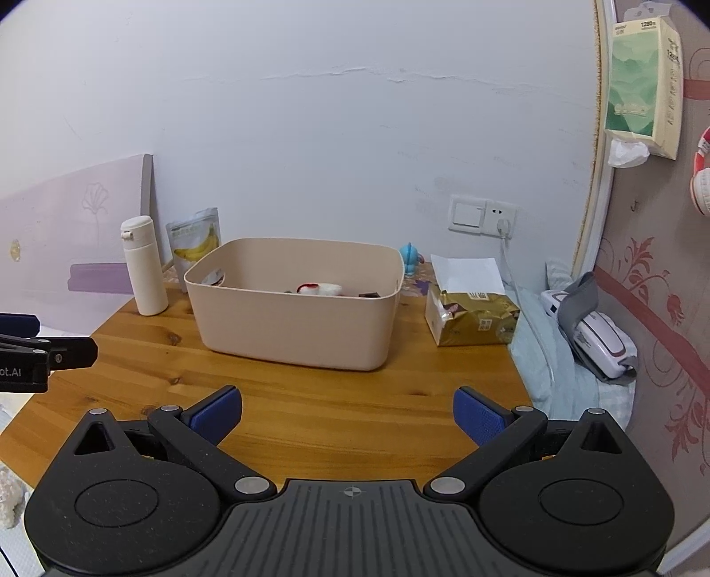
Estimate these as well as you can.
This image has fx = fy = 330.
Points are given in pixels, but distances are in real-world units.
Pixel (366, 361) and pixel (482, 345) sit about 21 centimetres from each other.
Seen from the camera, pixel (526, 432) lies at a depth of 7 centimetres.
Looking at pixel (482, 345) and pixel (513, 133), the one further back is pixel (513, 133).
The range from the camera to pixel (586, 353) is 51 centimetres.
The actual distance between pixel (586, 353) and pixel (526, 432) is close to 60 centimetres.
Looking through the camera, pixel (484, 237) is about 78 centimetres away.
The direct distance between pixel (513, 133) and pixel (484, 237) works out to 28 centimetres.
